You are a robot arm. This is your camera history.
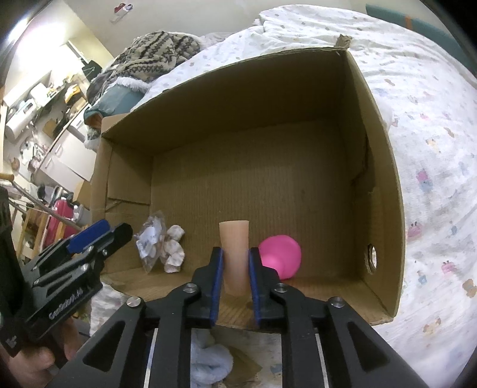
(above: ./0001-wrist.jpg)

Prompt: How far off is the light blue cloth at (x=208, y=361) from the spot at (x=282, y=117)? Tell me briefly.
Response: About 9.9 inches, straight-line.

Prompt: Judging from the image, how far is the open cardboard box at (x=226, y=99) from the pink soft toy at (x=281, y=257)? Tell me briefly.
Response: Close to 6.1 inches.

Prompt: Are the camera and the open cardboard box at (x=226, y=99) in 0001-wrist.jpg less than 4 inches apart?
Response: No

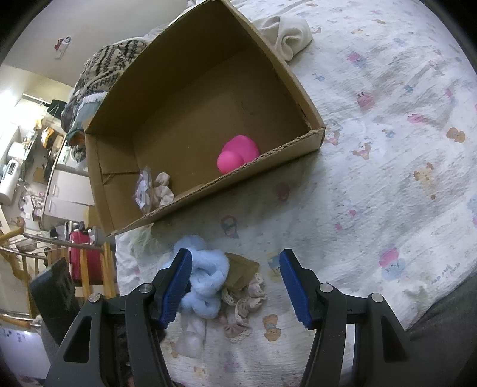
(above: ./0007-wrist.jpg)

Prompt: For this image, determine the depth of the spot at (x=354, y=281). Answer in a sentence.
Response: The spot at (x=354, y=281) sits about 4.7 inches away.

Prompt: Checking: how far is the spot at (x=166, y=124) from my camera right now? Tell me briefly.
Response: About 10.1 inches.

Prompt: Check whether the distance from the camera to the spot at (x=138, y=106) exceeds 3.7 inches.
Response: Yes

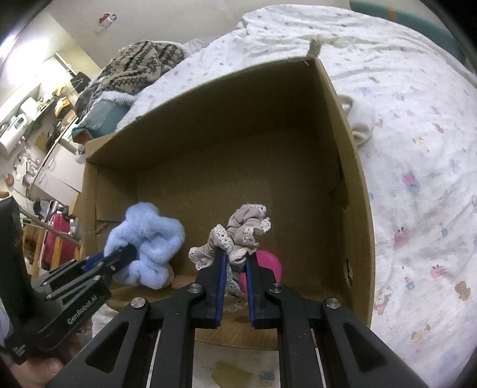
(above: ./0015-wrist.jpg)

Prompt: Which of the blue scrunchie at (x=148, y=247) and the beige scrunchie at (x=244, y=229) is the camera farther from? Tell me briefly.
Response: The blue scrunchie, I'd say.

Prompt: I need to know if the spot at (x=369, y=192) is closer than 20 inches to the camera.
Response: Yes

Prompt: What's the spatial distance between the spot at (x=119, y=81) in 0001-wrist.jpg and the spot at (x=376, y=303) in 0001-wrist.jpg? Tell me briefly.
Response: About 30.6 inches apart.

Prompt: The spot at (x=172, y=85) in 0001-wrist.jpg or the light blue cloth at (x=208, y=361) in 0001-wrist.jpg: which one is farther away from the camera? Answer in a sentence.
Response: That would be the spot at (x=172, y=85) in 0001-wrist.jpg.

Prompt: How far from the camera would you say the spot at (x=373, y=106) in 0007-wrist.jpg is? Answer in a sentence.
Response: I'd estimate 5.6 inches.

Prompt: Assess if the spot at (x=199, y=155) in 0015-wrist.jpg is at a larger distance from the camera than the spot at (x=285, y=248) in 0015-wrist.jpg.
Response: Yes

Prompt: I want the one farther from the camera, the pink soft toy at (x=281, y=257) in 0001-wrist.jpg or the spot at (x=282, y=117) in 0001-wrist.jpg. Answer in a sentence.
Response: The spot at (x=282, y=117) in 0001-wrist.jpg is the more distant one.

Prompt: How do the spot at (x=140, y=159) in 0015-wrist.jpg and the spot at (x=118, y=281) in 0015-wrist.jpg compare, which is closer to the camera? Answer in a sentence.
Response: The spot at (x=118, y=281) in 0015-wrist.jpg sits closer.

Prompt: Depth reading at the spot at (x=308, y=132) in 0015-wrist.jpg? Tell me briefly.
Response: Somewhere near 7.1 inches.

